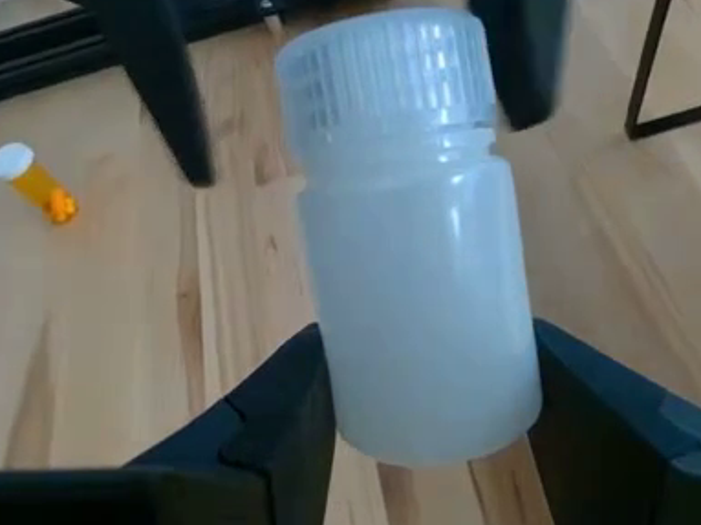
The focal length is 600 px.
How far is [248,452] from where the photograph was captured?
62 mm

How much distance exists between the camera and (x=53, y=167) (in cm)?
46.8

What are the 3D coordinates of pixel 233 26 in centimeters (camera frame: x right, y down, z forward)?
(-10.0, -20.3, 50.5)

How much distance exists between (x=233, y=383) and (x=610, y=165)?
0.262 metres

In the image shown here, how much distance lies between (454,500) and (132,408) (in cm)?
18.8

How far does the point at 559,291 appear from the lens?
0.325m

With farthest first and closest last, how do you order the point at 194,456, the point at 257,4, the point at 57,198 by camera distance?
the point at 257,4 → the point at 57,198 → the point at 194,456

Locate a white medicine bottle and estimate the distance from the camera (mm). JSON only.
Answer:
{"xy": [409, 235], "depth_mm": 83}

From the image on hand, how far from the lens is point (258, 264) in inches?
14.91

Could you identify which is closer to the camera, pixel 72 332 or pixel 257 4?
pixel 72 332

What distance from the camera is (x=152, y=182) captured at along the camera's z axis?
43.7 cm

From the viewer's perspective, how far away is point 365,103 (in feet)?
0.268

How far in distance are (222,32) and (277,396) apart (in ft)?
1.620

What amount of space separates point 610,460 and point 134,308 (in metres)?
0.355

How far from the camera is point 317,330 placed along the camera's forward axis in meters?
0.100

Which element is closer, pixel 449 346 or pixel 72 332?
pixel 449 346

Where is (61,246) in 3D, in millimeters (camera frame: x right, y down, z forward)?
(-203, -12, 423)

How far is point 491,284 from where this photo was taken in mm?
85
